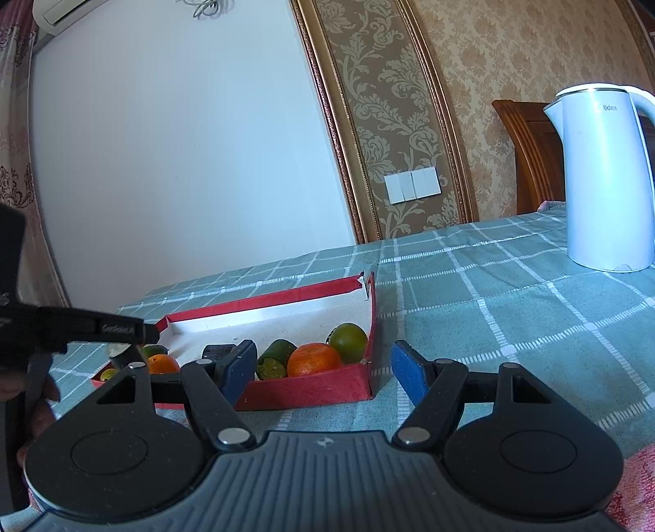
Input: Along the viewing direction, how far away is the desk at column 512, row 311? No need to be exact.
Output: The estimated depth of the desk at column 512, row 311 from the camera is 26 centimetres.
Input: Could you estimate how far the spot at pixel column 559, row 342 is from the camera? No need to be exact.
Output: From the viewpoint of this photo, the spot at pixel column 559, row 342 is 19 centimetres away.
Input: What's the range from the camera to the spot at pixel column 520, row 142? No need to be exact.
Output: Relative to the camera, the spot at pixel column 520, row 142 sits at a depth of 82 centimetres.
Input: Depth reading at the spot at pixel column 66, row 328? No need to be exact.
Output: The spot at pixel column 66, row 328 appears at a camera distance of 12 centimetres.
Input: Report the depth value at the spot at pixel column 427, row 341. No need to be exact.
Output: The depth of the spot at pixel column 427, row 341 is 26 centimetres.
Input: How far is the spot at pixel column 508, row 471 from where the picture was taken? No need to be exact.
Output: The spot at pixel column 508, row 471 sits 4 centimetres from the camera.
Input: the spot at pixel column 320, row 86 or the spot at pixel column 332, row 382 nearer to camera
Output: In the depth comparison of the spot at pixel column 320, row 86 and the spot at pixel column 332, row 382, the closer one is the spot at pixel column 332, row 382.
